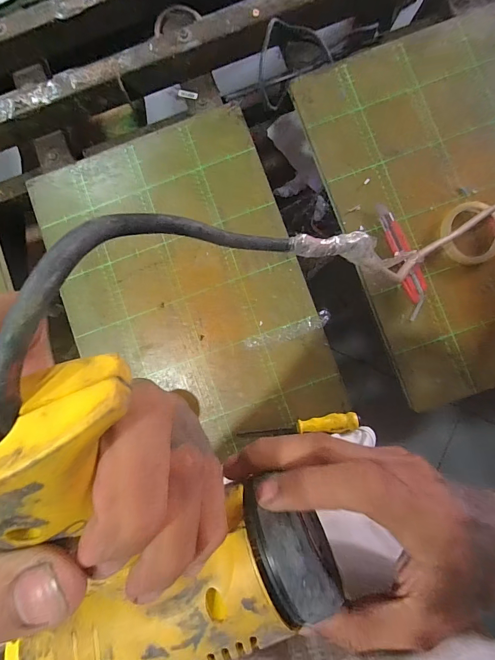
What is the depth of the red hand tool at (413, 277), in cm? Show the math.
Edges: (382, 205), (416, 317)
Actual size across the line of sight ≈ 18.8 cm
Size in the image = √((416 - 382)² + (317 - 205)²) = 117 px
Focal length ≈ 340 px
Distance = focal length × actual size / size in the image = 340 × 18.8 / 117 = 54.6 cm
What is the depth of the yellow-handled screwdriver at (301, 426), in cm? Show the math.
Edges: (236, 434), (360, 423)
Actual size across the line of sight ≈ 19.7 cm
Size in the image = √((360 - 236)² + (434 - 423)²) = 124 px
Distance = focal length × actual size / size in the image = 340 × 19.7 / 124 = 54.0 cm
